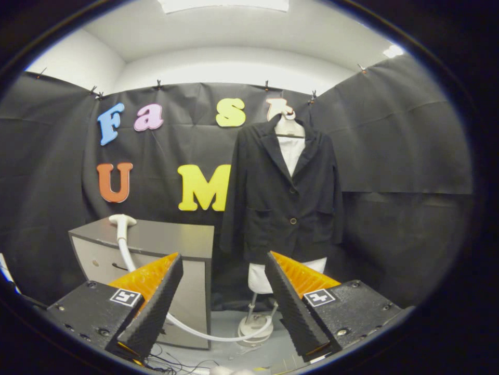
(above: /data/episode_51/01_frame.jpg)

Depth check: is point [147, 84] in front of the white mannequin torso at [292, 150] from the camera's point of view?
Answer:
No
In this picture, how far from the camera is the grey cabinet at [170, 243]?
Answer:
438 millimetres
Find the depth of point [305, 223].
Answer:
596 millimetres
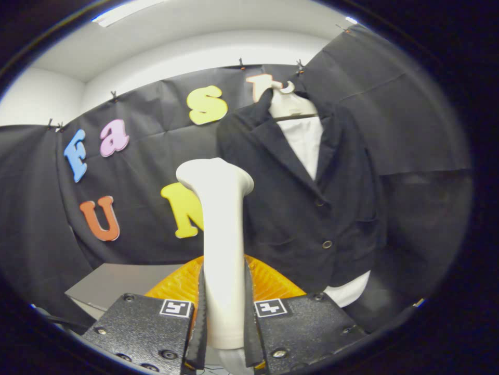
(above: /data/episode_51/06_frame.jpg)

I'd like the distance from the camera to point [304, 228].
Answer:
363 millimetres
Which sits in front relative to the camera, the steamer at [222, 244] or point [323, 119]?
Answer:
The steamer at [222, 244]
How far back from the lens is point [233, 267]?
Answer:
105 millimetres
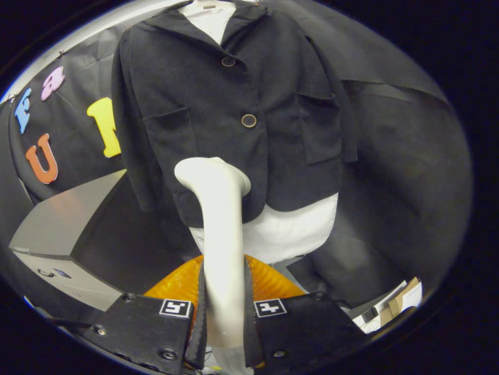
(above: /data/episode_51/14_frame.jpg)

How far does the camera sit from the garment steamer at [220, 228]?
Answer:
124 millimetres
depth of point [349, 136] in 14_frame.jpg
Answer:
310 millimetres
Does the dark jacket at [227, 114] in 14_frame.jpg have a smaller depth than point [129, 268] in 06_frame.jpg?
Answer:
Yes
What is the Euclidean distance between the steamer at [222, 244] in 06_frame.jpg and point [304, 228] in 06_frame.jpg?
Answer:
295 millimetres
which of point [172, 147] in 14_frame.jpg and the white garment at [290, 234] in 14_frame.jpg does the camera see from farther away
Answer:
The white garment at [290, 234] in 14_frame.jpg
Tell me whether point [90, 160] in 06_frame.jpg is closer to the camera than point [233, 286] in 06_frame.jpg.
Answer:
No
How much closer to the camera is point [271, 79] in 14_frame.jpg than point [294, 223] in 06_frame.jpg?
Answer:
138 millimetres
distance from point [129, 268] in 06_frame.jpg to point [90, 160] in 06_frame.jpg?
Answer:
710 millimetres
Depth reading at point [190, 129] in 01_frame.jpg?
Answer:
902 millimetres
